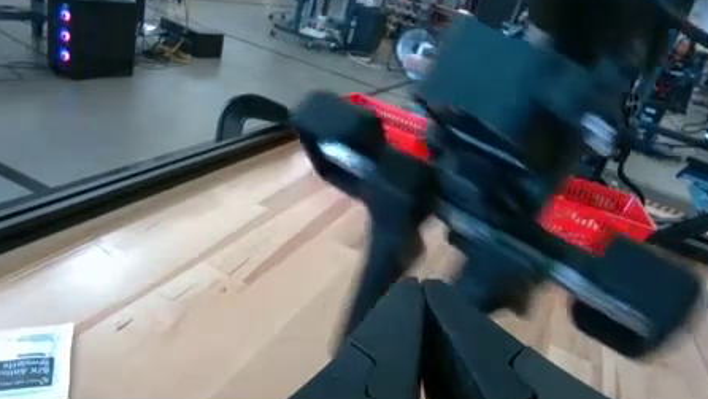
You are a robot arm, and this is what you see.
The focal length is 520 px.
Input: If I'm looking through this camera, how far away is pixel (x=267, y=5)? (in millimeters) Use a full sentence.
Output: Along the camera's viewing axis, pixel (x=267, y=5) is 4926 millimeters out.
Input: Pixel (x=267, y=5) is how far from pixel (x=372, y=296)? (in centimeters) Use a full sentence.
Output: Taking depth into account, pixel (x=372, y=296) and pixel (x=267, y=5) are 512 centimeters apart.
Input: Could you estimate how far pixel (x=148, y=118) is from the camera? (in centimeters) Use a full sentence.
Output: The depth of pixel (x=148, y=118) is 304 centimeters.
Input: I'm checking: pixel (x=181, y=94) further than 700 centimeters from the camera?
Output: nope
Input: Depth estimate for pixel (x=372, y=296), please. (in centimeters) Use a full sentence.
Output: Pixel (x=372, y=296) is at a depth of 22 centimeters.
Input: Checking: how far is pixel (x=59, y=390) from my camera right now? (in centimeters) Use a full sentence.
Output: In camera coordinates, pixel (x=59, y=390) has a depth of 27 centimeters.
